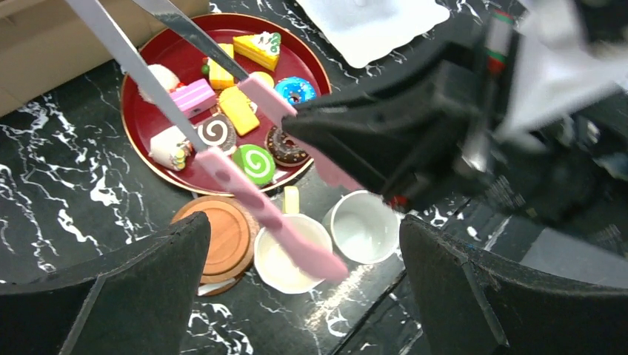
Question: How far ahead, along the approach direction, is the white mug at (361, 221) from the gripper fingers? In m, please. Round it.
Answer: 0.14 m

Question: Say whether the arm needs to shift left or right to align with the white mug at (361, 221).
Answer: right

